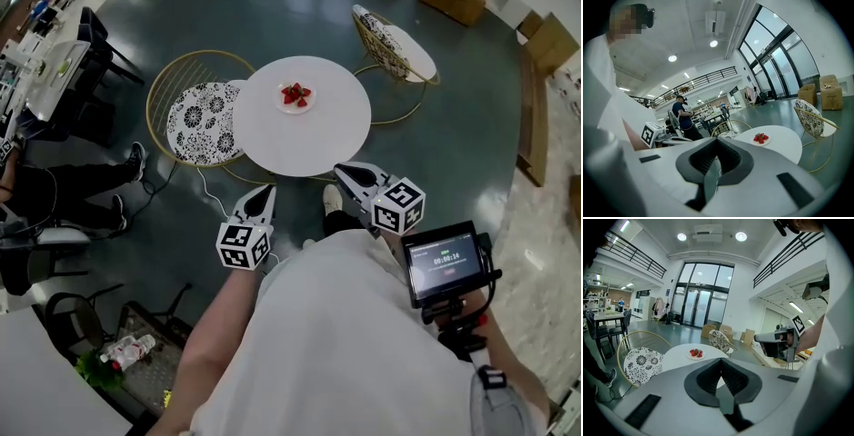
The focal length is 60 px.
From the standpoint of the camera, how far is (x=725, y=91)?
567.0 centimetres

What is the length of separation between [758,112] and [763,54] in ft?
10.30

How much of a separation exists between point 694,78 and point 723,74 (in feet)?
7.81

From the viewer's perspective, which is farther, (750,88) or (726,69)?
(726,69)

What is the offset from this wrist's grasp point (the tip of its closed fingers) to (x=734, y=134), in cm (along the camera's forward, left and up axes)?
(71.1, -23.6, -33.3)

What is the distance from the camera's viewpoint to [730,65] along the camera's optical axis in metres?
4.96

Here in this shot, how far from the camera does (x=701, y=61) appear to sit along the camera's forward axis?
4.50 meters

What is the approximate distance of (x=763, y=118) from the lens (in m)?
2.16

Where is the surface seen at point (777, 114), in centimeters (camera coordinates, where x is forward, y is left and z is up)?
(183.9, -215.8, -28.9)

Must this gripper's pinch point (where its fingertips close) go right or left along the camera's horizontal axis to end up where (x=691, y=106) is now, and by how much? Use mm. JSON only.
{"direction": "left", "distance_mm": 1992}

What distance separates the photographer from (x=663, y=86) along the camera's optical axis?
4482mm

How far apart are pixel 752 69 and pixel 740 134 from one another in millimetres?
4832

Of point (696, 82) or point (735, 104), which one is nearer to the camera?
point (696, 82)

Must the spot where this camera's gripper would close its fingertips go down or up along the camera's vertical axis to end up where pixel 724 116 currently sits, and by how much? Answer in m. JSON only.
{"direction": "down", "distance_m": 0.260}

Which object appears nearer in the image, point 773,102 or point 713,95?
point 773,102

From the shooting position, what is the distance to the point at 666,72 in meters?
3.91

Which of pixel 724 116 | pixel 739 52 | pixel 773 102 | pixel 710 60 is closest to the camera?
pixel 724 116

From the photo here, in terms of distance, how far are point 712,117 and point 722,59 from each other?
546.6cm

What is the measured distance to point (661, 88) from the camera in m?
4.56

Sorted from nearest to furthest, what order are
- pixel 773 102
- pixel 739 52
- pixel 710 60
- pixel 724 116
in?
pixel 724 116 → pixel 773 102 → pixel 739 52 → pixel 710 60

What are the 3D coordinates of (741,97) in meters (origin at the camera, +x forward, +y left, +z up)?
(4.811, -1.842, 0.742)

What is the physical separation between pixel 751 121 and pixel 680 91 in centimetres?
529.5

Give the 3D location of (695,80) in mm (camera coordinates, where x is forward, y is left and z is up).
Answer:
(4726, 1760, 2099)

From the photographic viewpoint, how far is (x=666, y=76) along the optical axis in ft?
13.47

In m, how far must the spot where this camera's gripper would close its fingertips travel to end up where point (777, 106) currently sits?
3.47

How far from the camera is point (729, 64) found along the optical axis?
4953mm

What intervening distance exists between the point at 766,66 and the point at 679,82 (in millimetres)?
6408
